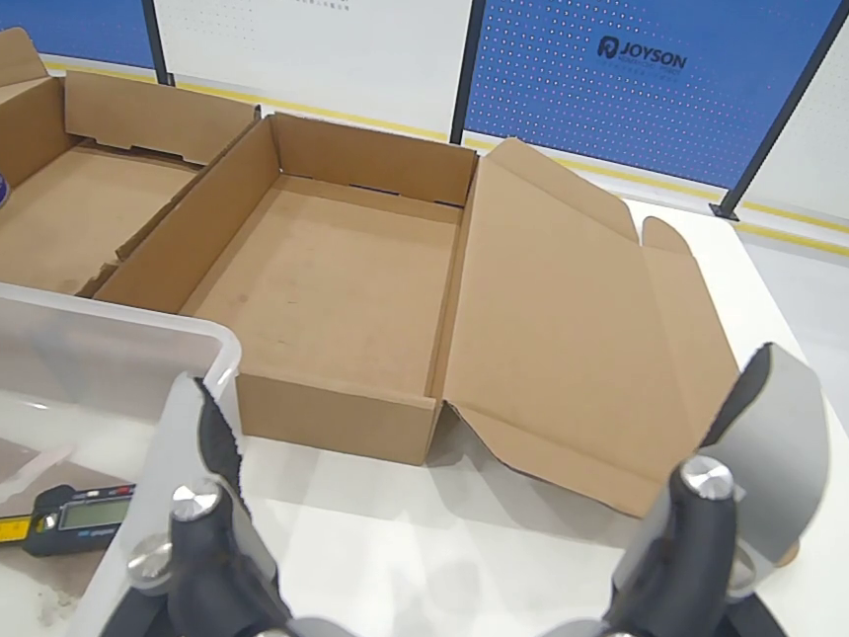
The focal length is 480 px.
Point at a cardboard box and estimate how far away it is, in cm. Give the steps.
Pixel: (384, 278)
Endpoints: (147, 237), (732, 360)
Span in the image = √((732 - 147)² + (360 - 237)²) = 598 px
Actual span ≈ 47.5 cm
Distance from the camera = focal length × actual span / span in the image = 480 × 47.5 / 598 = 38.1 cm
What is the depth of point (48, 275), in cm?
35.7
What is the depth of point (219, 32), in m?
2.168
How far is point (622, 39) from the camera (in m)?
1.997
